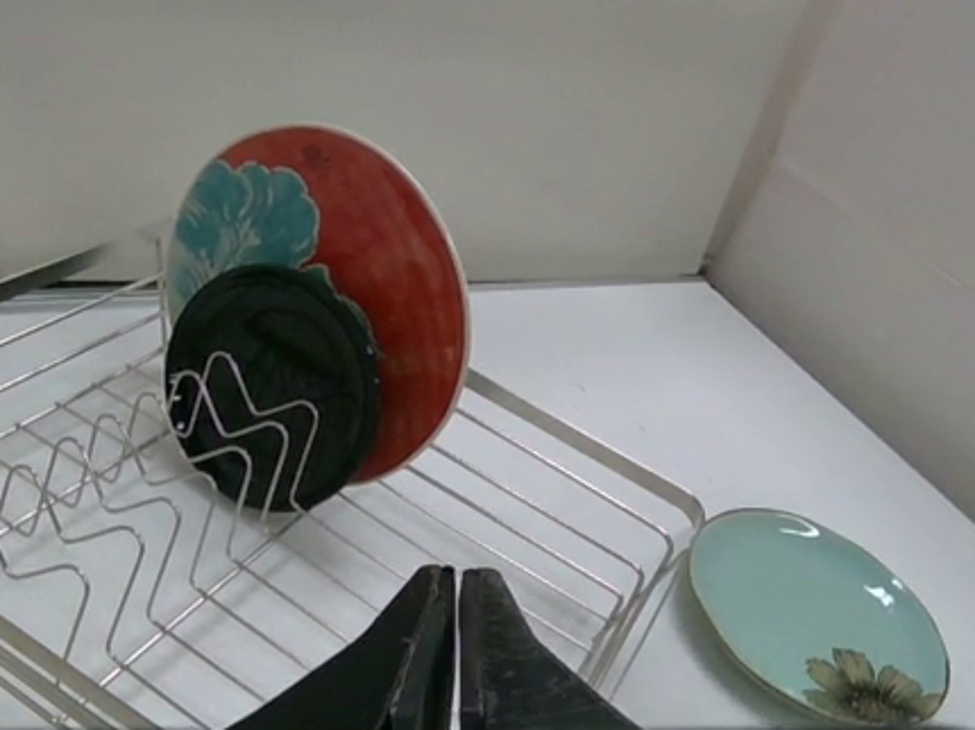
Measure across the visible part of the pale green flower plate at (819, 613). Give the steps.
Physical size ≈ 19.7 cm
Edges: (692, 541), (944, 698)
Size in pixels = sqrt((944 - 692)^2 + (698 - 541)^2) = 297 px
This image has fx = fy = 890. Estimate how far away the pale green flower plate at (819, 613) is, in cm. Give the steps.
Depth = focal length * physical size / size in pixels = 890 * 19.7 / 297 = 59.0 cm
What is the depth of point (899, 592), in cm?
65.7
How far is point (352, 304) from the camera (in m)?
0.526
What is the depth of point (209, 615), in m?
0.496
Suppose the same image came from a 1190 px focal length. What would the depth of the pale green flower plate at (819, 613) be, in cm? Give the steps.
Depth = focal length * physical size / size in pixels = 1190 * 19.7 / 297 = 78.9 cm
